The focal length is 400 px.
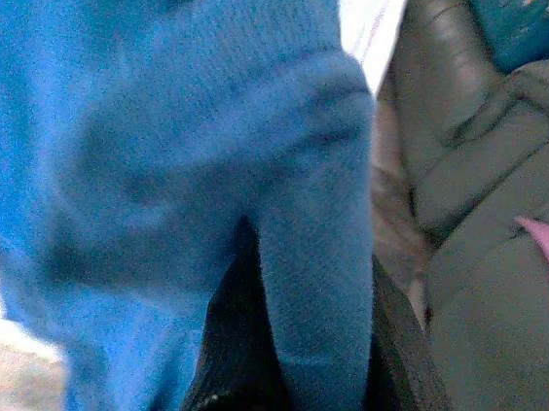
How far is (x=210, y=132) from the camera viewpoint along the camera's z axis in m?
0.065

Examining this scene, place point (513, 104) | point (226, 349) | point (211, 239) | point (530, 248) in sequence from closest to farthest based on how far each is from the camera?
1. point (226, 349)
2. point (211, 239)
3. point (530, 248)
4. point (513, 104)

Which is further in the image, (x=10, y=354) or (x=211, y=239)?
(x=10, y=354)

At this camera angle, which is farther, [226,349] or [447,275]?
[447,275]

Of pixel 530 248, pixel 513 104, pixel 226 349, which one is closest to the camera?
pixel 226 349

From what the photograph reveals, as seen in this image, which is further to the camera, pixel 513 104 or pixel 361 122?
pixel 513 104

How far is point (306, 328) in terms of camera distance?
0.057m

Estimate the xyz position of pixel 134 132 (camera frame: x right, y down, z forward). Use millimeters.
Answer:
(-25, -13, 69)

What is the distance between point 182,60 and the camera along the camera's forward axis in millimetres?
63

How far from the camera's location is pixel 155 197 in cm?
7.6

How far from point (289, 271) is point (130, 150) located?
0.121 ft

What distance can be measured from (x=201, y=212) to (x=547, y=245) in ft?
2.403

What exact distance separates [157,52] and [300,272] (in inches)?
1.64

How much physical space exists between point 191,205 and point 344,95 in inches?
1.35

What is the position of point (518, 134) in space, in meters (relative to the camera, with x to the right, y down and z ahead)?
(0.534, -0.156, 0.874)

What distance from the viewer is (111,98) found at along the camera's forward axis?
0.222ft

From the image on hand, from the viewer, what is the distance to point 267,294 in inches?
2.39

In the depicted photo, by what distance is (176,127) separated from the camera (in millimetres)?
67

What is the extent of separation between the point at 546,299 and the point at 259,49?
69.8 cm

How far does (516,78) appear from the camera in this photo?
90.2 centimetres

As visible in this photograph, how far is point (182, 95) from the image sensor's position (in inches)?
2.54

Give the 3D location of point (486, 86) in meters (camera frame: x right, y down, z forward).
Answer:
(0.518, -0.290, 0.973)
